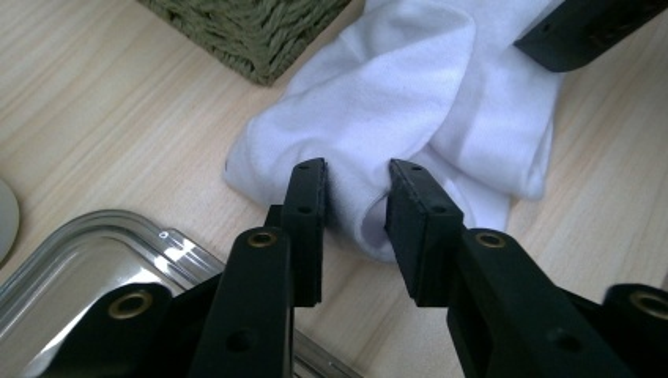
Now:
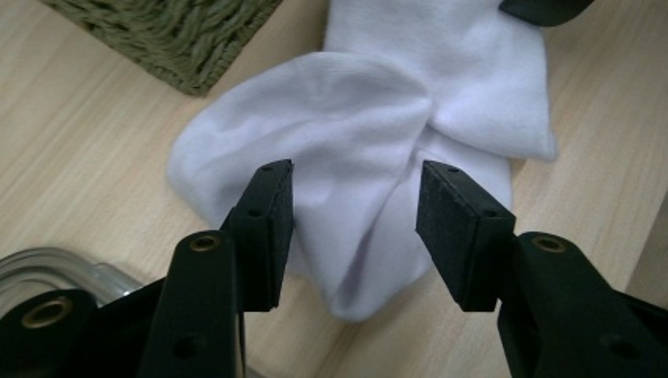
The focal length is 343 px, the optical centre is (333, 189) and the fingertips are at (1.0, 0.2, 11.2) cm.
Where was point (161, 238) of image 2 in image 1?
[223, 211]
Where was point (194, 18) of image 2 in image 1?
[278, 13]
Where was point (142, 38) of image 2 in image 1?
[230, 27]
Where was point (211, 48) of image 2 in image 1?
[284, 42]
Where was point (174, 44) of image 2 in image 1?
[260, 34]
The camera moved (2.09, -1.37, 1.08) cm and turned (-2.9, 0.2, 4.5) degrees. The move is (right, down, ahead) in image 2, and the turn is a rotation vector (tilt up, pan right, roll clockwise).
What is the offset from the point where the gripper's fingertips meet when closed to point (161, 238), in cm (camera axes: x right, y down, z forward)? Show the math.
Same point in image 1: (223, 211)
Lens distortion: small
Corrected for the turn = (223, 211) rotated by (2.9, -0.2, -4.5) degrees = (223, 202)
Parallax in x = 223 - 161 = 62 px
Pixels from centre = 223 - 333 = -110 px
Depth = (focal length * move right - pixels from centre * move ahead) / parallax = (343 * 2.09 - (-110) * 1.08) / 62 = (716.87 - (-118.8)) / 62 = 835.67 / 62 = 13.5 cm
Right of the camera = (x - centre x) * depth / focal length = (161 - 333) * 13.5 / 343 = -6.8 cm
Down from the camera = (y - centre y) * depth / focal length = (238 - 189) * 13.5 / 343 = 1.9 cm
From the fingertips = (right, down, depth) - fingertips = (-6.8, 1.9, 13.5) - (1.0, 0.2, 11.2) = (-7.8, 1.7, 2.3) cm
Between the fingers? no
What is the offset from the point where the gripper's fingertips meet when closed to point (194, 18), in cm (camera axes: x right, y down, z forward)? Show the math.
Same point in image 1: (278, 13)
Lens distortion: small
Corrected for the turn = (278, 13) rotated by (2.9, -0.2, -4.5) degrees = (261, -5)
Parallax in x = 261 - 194 = 67 px
Pixels from centre = 261 - 333 = -72 px
Depth = (focal length * move right - pixels from centre * move ahead) / parallax = (343 * 2.09 - (-72) * 1.08) / 67 = (716.87 - (-77.76)) / 67 = 794.63 / 67 = 11.9 cm
Right of the camera = (x - centre x) * depth / focal length = (194 - 333) * 11.9 / 343 = -4.8 cm
Down from the camera = (y - centre y) * depth / focal length = (18 - 189) * 11.9 / 343 = -5.9 cm
From the fingertips = (right, down, depth) - fingertips = (-4.8, -5.9, 11.9) - (1.0, 0.2, 11.2) = (-5.8, -6.1, 0.7) cm
Between the fingers? no
